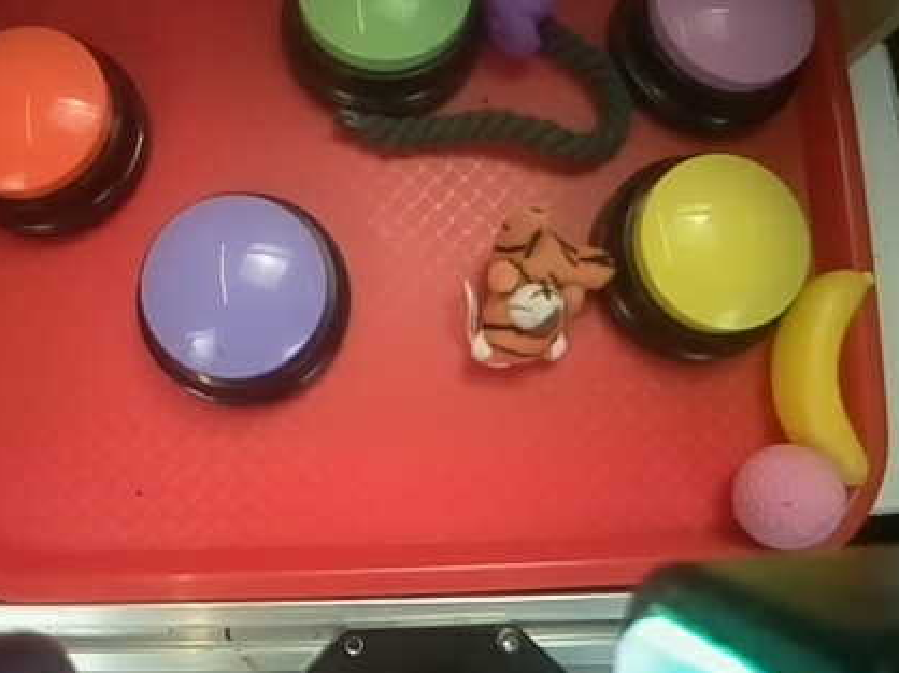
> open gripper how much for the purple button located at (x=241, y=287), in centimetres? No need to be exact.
8 cm
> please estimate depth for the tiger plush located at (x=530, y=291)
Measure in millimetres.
262 mm
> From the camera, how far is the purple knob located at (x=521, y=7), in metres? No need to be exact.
0.28 m
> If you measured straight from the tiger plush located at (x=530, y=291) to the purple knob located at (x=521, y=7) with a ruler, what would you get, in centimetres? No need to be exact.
12 cm
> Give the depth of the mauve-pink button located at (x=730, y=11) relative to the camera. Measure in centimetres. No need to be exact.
28 cm
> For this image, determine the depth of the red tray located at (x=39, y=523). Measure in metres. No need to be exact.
0.28 m
